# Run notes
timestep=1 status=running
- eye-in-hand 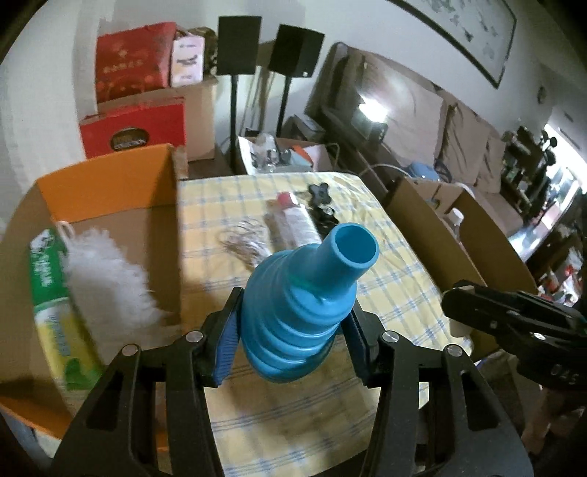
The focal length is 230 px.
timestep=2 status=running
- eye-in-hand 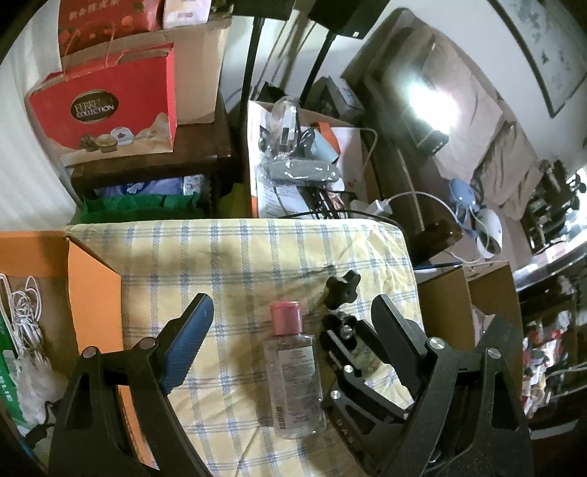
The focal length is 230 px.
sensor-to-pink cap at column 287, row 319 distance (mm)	176
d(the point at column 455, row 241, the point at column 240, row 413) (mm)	475
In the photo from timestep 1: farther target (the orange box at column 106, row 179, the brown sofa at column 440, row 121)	brown sofa
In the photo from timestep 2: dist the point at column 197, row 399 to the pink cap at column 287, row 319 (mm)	111
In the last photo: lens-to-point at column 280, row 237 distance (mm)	233
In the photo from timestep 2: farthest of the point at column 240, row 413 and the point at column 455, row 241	point at column 455, row 241
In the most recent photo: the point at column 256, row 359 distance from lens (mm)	177
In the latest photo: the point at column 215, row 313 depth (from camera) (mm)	184
